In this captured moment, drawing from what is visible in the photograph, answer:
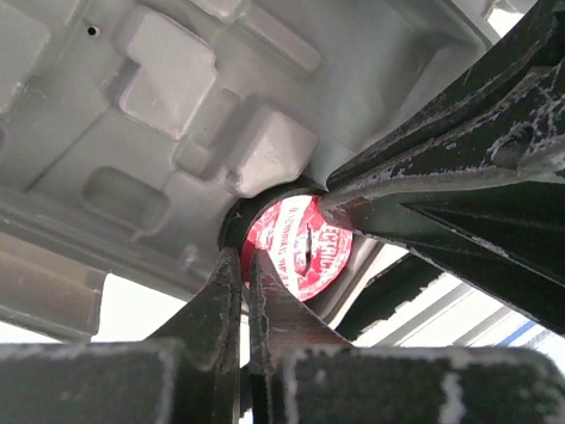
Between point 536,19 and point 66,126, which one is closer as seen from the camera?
point 536,19

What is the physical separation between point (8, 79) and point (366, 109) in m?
0.111

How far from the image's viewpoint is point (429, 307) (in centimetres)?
21.7

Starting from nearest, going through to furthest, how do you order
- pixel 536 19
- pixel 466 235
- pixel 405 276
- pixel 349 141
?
1. pixel 536 19
2. pixel 466 235
3. pixel 349 141
4. pixel 405 276

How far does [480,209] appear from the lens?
112mm

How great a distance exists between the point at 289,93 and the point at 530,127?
8.6cm

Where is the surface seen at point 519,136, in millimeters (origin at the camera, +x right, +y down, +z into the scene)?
(40, -13, 80)

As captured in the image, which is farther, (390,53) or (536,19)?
(390,53)

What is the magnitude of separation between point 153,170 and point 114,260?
0.030m

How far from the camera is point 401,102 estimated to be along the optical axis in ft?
0.551

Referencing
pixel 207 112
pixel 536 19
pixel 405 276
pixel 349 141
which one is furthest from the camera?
pixel 405 276

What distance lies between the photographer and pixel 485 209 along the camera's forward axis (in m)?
0.111

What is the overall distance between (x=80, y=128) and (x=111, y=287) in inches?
2.23

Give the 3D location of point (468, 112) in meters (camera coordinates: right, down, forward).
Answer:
(0.042, -0.023, 0.108)

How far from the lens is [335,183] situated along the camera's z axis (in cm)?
15.4

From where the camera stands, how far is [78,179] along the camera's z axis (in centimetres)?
13.3

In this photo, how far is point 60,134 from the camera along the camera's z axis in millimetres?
125

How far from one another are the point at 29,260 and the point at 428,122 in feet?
0.354

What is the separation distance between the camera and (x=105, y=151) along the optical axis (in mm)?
132

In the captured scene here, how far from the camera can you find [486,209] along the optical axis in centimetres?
11.1

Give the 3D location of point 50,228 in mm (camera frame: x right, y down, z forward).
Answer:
(-63, 5, 123)

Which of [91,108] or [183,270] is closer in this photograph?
[91,108]
